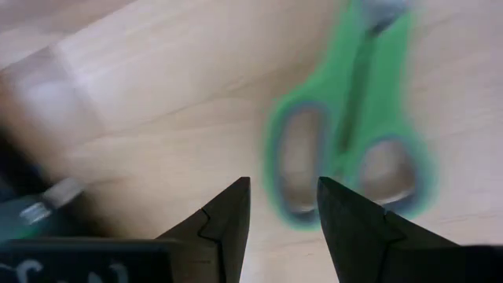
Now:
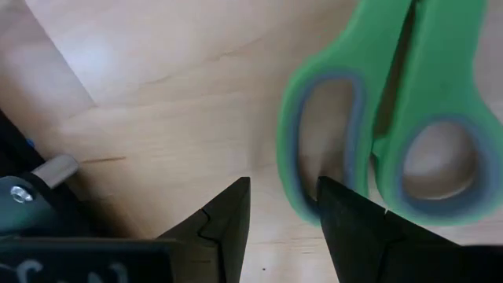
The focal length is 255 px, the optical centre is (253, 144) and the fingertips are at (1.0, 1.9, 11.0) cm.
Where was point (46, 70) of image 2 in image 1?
[64, 102]
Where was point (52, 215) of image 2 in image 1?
[57, 231]
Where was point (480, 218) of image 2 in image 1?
[413, 216]
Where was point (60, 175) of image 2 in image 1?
[66, 196]
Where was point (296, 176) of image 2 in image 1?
[278, 191]
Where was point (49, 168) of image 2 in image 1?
[57, 190]
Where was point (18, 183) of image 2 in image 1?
[29, 204]
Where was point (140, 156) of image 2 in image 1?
[142, 178]
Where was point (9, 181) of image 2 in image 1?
[21, 203]
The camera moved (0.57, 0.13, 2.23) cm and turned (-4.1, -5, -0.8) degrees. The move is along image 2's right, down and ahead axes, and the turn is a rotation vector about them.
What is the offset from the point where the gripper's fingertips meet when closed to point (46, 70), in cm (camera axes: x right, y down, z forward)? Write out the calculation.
Same point in image 1: (64, 102)
Lens distortion: small
Corrected for the turn = (64, 102) rotated by (4.1, 5, 0.8) degrees = (95, 84)
Parallax in x = 95 - 46 = 49 px
Pixels from centre = 95 - 253 = -158 px
Depth = (focal length * move right - pixels from centre * move ahead) / parallax = (255 * 0.57 - (-158) * 2.23) / 49 = (145.35 - (-352.34)) / 49 = 497.69 / 49 = 10.2 cm
Right of the camera = (x - centre x) * depth / focal length = (46 - 253) * 10.2 / 255 = -8.3 cm
Down from the camera = (y - centre y) * depth / focal length = (70 - 144) * 10.2 / 255 = -3.0 cm
From the fingertips = (right, down, depth) - fingertips = (-8.3, -3.0, 10.2) - (1.0, 1.9, 11.0) = (-9.3, -4.9, -0.8) cm
Between the fingers? no
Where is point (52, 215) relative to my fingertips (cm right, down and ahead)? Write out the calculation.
Same point in image 1: (57, 231)
Lens distortion: small
Corrected for the turn = (57, 231) rotated by (4.1, 5, 0.8) degrees = (93, 204)
Parallax in x = 93 - 52 = 41 px
Pixels from centre = 93 - 253 = -160 px
Depth = (focal length * move right - pixels from centre * move ahead) / parallax = (255 * 0.57 - (-160) * 2.23) / 41 = (145.35 - (-356.8)) / 41 = 502.15 / 41 = 12.2 cm
Right of the camera ≈ -9.8 cm
Down from the camera ≈ 3.4 cm
From the fingertips = (right, down, depth) - fingertips = (-9.8, 3.4, 12.2) - (1.0, 1.9, 11.0) = (-10.8, 1.5, 1.2) cm
Between the fingers? no
